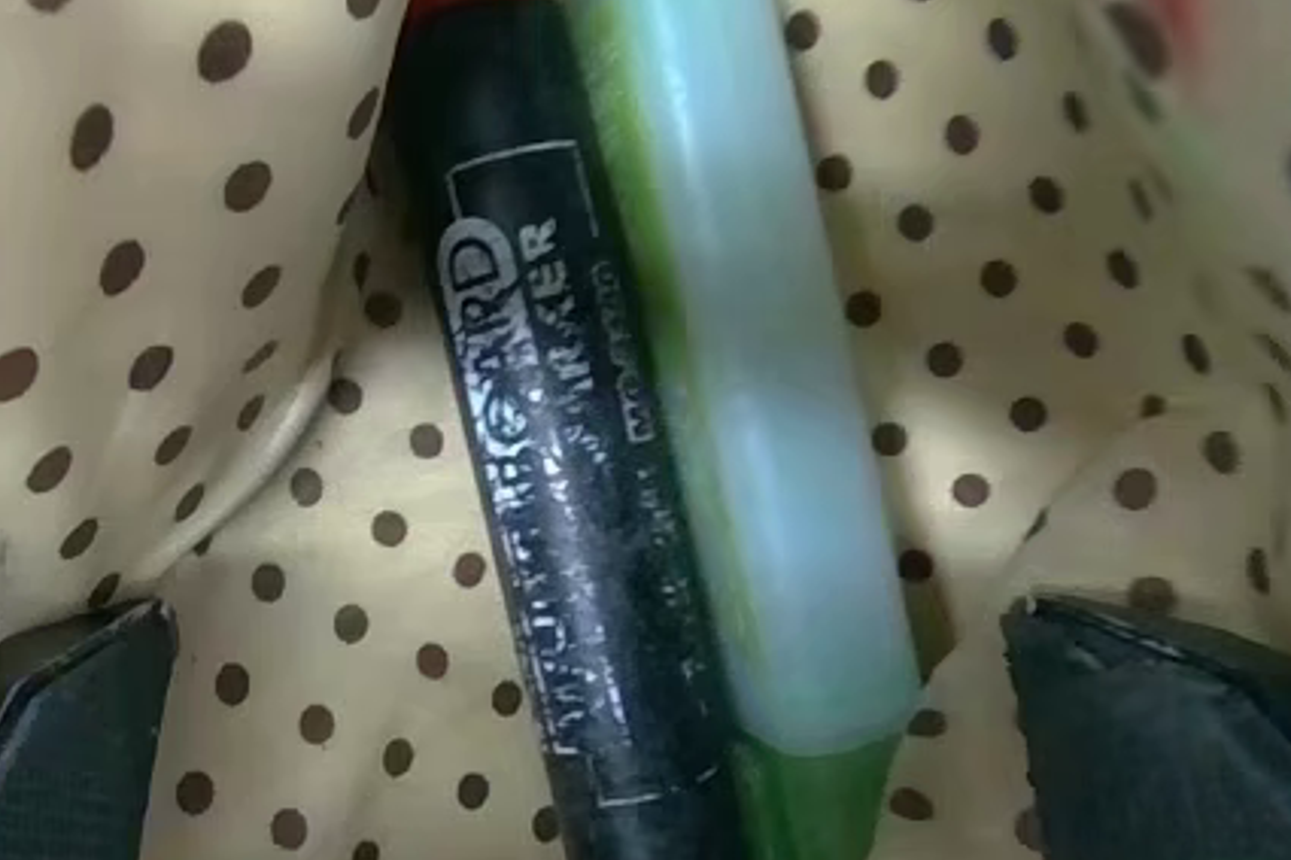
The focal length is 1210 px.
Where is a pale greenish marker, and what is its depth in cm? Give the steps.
Position in the image: (678, 34)
Endpoints: (682, 467), (866, 427)
Apparent span = √((866 − 682)² + (467 − 427)²) = 188 px
True span ≈ 1.8 cm
Depth = focal length × true span ÷ apparent span = 1210 × 1.8 ÷ 188 = 11.6 cm
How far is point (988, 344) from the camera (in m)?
0.123
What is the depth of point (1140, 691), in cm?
8.0
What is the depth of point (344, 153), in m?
0.089
